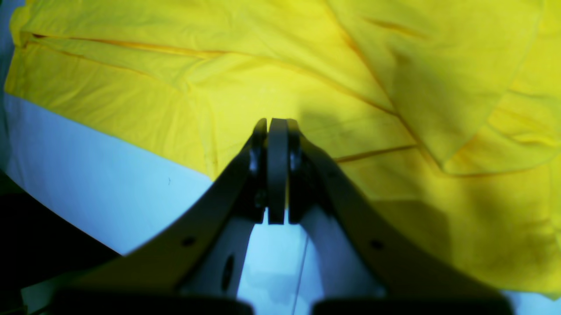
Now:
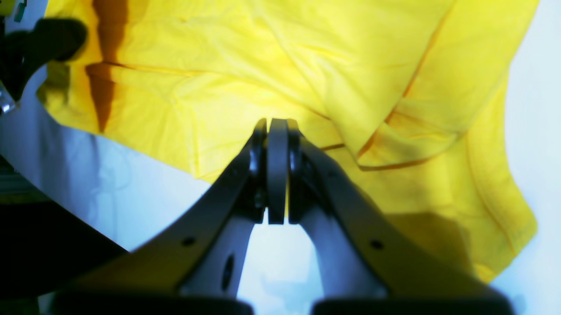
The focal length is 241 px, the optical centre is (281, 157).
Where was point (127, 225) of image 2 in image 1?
[97, 211]
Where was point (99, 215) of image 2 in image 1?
[68, 202]
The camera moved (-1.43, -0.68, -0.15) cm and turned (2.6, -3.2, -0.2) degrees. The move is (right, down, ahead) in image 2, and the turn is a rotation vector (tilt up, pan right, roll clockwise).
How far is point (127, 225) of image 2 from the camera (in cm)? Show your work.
Same point in image 1: (97, 211)
Lens distortion: small
With the camera's turn undone = (97, 211) rotated by (-2.6, 3.2, 0.2) degrees = (115, 220)
Parallax in x = 115 - 127 = -12 px
Pixels from centre = 115 - 281 = -166 px
Depth = (focal length * move right - pixels from centre * move ahead) / parallax = (241 * (-1.43) - (-166) * (-0.15)) / (-12) = (-344.63 - 24.9) / (-12) = -369.53 / (-12) = 30.8 cm
